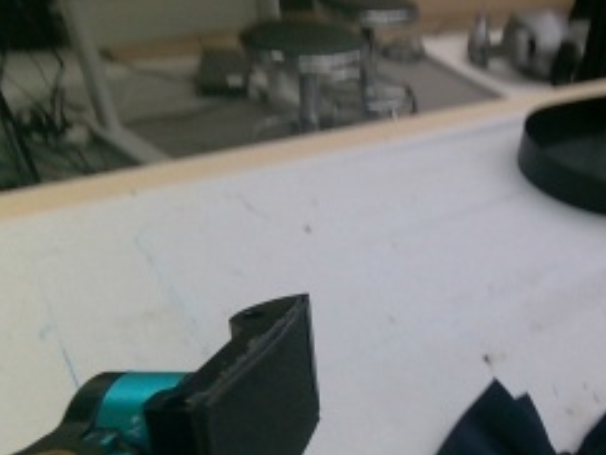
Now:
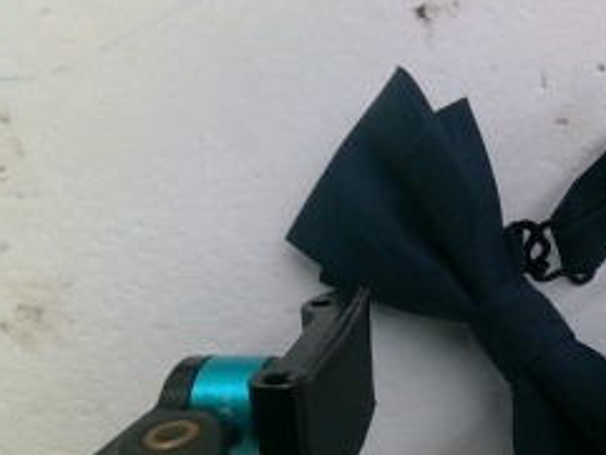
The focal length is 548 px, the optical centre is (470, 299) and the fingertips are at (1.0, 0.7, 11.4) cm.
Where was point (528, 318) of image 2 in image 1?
out of view
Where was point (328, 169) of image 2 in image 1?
[454, 430]
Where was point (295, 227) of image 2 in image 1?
out of view
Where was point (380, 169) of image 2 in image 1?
[485, 427]
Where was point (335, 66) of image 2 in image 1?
[443, 384]
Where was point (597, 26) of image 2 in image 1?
[579, 367]
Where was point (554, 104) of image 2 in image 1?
[563, 403]
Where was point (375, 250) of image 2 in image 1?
out of view
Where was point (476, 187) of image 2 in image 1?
[541, 432]
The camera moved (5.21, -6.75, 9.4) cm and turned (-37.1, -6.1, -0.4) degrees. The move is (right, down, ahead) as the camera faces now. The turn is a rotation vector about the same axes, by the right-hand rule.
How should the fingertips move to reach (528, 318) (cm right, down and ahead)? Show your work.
Same point in image 1: out of view, so can't triangulate
Estimated depth ≈ 11.3 cm
Right of the camera = (x - centre x) · depth / focal length = (528 - 470) · 11.3 / 548 = 1.2 cm
Down from the camera = (y - centre y) · depth / focal length = (318 - 299) · 11.3 / 548 = 0.4 cm
Offset = (right, down, depth) - fingertips = (1.2, 0.4, 11.3) - (1.0, 0.7, 11.4) = (0.2, -0.3, -0.1) cm
Between the fingers? yes
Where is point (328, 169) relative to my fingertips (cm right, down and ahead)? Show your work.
Same point in image 1: (454, 430)
Lens distortion: small
Without the rotation = (454, 430) rotated by (37.1, 6.1, 0.4) degrees = (516, 59)
Disparity in x = 516 - 328 = 188 px
Pixels from centre = 516 - 470 = 46 px
Depth = (focal length · move right - pixels from centre · move ahead) / disparity = (548 · 5.21 - 46 · 9.4) / 188 = (2855.08 - 432.4) / 188 = 2422.68 / 188 = 12.9 cm
Right of the camera = (x - centre x) · depth / focal length = (328 - 470) · 12.9 / 548 = -3.3 cm
Down from the camera = (y - centre y) · depth / focal length = (169 - 299) · 12.9 / 548 = -3.1 cm
Offset = (right, down, depth) - fingertips = (-3.3, -3.1, 12.9) - (1.0, 0.7, 11.4) = (-4.3, -3.8, 1.5) cm
Between the fingers? no
